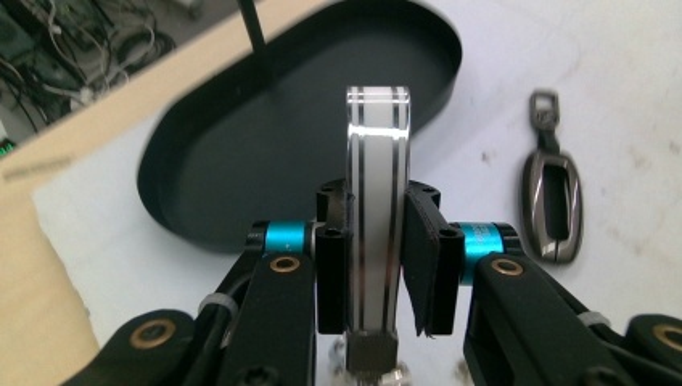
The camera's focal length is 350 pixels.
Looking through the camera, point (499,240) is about 81 mm away.
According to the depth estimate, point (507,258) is 74 mm from the camera.
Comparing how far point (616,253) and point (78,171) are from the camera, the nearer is point (616,253).
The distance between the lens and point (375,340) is 108 mm.
